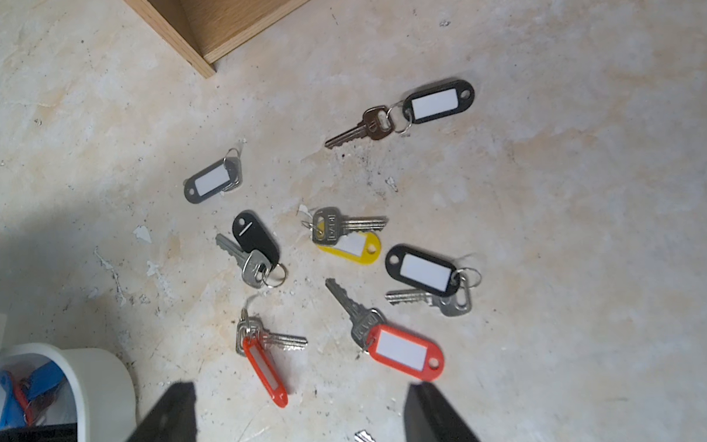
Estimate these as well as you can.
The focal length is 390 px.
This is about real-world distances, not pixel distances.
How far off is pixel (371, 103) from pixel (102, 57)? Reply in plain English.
Estimated: 275 mm.
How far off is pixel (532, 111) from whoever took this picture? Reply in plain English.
The camera is 284 mm from pixel (532, 111).
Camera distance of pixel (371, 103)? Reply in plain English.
Depth: 299 mm.
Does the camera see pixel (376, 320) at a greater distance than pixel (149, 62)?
no
